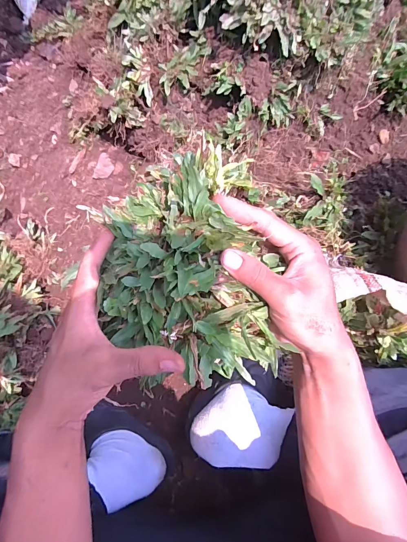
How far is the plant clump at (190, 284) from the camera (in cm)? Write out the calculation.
Opposite edges: (204, 138), (204, 389)
Real span ≈ 22.9 cm
Span in pixels = 389 - 138 = 251 px
Focal length ≈ 310 px
Depth = focal length * real span / span in pixels = 310 * 22.9 / 251 = 28.3 cm
